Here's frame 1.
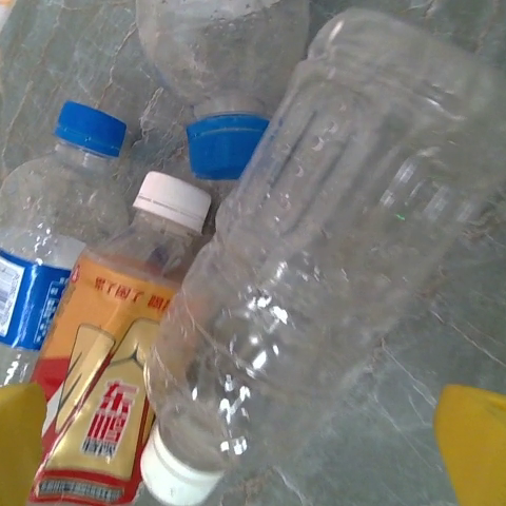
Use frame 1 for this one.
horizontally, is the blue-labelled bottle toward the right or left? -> Left
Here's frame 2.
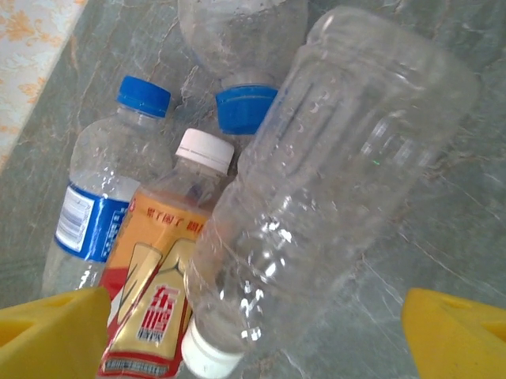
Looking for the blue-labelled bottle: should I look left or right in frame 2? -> Left
